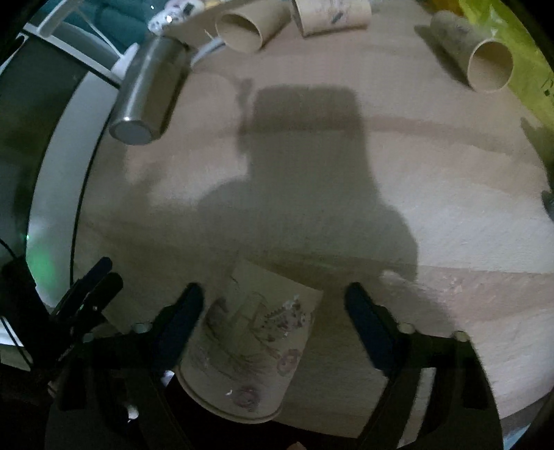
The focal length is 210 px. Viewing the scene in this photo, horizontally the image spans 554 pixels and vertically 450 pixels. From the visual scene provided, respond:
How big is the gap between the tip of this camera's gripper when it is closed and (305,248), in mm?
32

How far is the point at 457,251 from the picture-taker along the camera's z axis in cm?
10.3

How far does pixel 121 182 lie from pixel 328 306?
1.005ft

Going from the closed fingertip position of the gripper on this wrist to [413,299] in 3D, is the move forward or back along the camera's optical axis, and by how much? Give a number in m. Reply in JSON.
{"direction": "back", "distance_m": 0.019}

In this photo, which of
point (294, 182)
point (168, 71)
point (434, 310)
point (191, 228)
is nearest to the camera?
point (434, 310)

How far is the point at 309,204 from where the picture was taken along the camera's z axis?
0.480 feet

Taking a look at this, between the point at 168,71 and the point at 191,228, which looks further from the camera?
the point at 168,71

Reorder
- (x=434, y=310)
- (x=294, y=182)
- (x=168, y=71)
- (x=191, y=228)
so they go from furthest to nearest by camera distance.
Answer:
(x=168, y=71) > (x=191, y=228) > (x=294, y=182) > (x=434, y=310)

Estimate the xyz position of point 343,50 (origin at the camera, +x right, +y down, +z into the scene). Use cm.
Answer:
(7.2, -18.7, 15.9)

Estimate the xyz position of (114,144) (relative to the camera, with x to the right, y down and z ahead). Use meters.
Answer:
(-0.294, -0.151, 0.287)

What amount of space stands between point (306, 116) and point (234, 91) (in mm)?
96

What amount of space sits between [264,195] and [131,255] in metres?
0.177

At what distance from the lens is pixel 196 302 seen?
98 millimetres

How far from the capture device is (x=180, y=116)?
0.221 metres

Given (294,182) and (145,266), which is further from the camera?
(145,266)

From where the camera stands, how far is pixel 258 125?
6.87 inches

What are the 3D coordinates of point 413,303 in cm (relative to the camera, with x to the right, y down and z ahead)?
(8.9, 4.9, 11.0)

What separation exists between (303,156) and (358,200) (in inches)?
2.08

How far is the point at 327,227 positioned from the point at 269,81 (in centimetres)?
15.9

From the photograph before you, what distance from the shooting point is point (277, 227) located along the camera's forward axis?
15.2 cm

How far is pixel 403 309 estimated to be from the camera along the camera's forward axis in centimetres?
11.2

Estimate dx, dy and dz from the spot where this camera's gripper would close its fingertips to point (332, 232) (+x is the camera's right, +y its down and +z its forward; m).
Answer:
(0.037, -0.033, 0.009)

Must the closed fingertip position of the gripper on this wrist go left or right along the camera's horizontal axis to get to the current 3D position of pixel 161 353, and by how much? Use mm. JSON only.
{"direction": "left", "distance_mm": 43}

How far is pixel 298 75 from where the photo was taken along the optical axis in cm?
17.1

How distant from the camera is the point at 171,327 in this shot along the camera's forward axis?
0.072 meters

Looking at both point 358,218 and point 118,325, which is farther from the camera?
point 118,325

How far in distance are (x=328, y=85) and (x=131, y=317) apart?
324 millimetres
